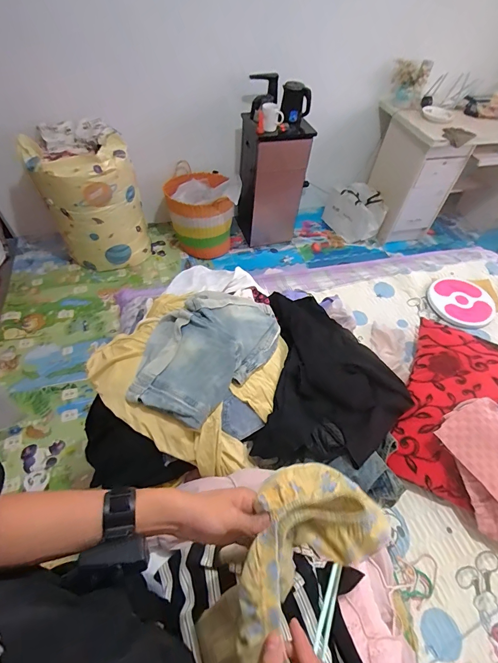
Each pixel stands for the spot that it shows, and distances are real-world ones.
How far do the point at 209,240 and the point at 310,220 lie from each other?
72.6 cm

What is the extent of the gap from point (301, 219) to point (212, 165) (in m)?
0.66

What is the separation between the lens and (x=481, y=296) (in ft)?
4.63

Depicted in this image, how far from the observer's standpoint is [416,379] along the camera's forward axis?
108.6 centimetres

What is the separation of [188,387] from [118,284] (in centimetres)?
139.7

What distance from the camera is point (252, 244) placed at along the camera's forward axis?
2.11m

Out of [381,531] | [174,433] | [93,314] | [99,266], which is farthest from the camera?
[99,266]

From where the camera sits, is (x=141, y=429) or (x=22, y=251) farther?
(x=22, y=251)

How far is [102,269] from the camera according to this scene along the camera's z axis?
6.619 feet

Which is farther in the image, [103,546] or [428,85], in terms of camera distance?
[428,85]

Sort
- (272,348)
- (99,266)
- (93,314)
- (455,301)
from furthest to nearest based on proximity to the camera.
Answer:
(99,266) → (93,314) → (455,301) → (272,348)

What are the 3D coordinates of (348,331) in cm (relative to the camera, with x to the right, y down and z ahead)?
(34.3, 0.0, 120.1)

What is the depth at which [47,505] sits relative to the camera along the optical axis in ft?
1.26

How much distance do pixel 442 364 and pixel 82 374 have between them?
1470 mm

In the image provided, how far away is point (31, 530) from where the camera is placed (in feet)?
1.20

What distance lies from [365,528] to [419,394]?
76.0cm

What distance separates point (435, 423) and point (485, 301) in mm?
727

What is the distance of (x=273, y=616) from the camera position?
356 mm

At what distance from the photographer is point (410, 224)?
2.12 m

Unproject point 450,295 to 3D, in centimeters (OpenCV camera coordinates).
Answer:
(81.1, -14.5, 140.2)

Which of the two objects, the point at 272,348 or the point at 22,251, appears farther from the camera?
the point at 22,251

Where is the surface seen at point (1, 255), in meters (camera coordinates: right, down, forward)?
(-1.225, -0.376, 1.697)

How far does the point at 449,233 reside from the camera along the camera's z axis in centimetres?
225.4
